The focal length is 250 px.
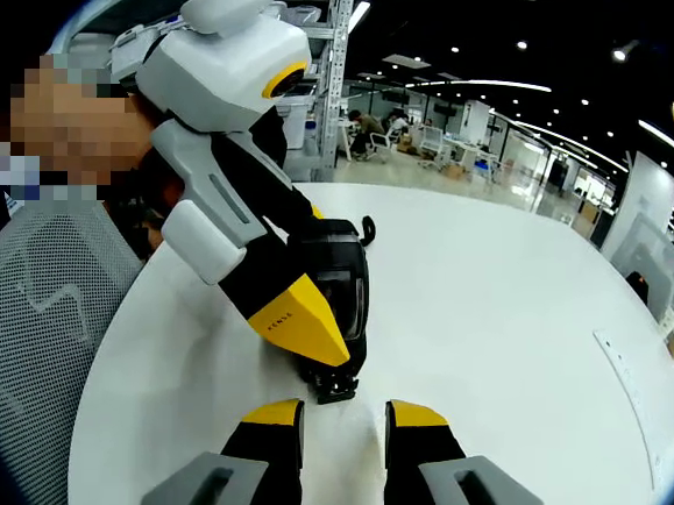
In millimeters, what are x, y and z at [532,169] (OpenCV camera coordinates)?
(4018, -1898, 3750)

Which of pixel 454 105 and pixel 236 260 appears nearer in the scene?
pixel 236 260

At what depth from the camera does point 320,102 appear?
4.055ft

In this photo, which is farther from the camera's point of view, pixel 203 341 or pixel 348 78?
pixel 348 78

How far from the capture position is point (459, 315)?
0.698ft

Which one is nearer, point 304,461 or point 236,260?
point 236,260

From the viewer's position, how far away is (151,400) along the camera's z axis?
0.116 meters

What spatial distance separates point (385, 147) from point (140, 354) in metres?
4.480

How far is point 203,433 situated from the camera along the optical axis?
0.107m

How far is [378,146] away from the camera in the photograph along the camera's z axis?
158.61 inches

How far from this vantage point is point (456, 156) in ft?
12.955

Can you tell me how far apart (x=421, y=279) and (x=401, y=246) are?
0.223 feet

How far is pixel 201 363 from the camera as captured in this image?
0.499ft

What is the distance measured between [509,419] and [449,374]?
66 millimetres

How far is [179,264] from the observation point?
0.251 m

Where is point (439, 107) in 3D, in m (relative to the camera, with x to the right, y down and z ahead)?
(2.379, -3.566, 4.829)

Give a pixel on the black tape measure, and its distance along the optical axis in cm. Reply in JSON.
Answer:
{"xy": [349, 286], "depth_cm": 12.0}

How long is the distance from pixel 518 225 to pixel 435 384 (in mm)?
493
